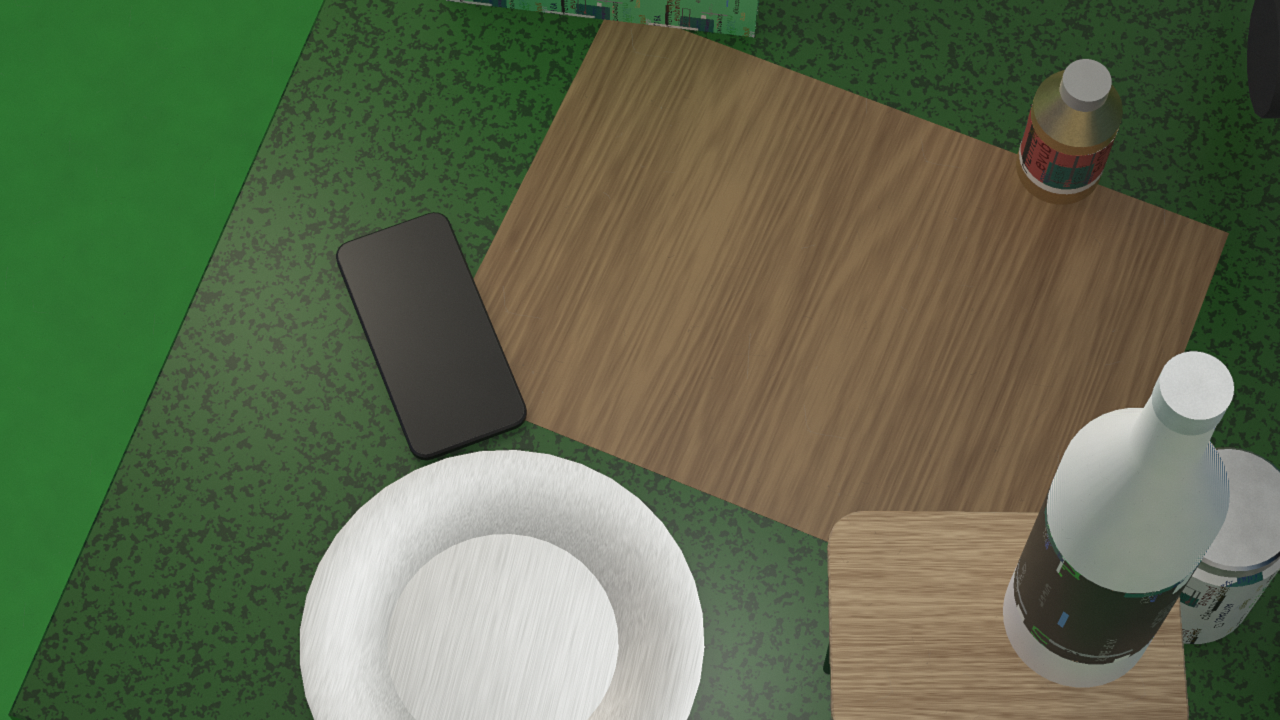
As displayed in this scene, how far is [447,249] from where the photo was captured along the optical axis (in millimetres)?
1663

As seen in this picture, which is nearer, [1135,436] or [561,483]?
[1135,436]

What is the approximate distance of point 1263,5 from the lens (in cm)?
153.5

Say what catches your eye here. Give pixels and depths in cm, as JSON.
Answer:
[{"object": "phone", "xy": [431, 336], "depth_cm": 163.8}]

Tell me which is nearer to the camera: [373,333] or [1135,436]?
[1135,436]

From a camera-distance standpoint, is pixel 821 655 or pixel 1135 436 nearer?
pixel 1135 436

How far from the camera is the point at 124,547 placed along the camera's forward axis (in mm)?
1590

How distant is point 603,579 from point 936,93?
0.406 meters

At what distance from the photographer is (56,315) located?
2.619 m

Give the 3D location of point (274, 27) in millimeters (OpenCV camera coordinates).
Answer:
(-388, -353, 2754)

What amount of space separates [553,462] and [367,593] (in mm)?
140

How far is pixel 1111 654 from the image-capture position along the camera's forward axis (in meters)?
1.257

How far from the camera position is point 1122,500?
1.117 meters

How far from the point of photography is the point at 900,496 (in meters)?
1.606

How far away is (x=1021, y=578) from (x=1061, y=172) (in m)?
0.455

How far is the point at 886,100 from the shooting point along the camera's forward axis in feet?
5.637

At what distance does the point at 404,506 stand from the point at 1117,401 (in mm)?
452

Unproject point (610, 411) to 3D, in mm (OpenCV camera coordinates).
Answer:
(-19, 32, 1627)
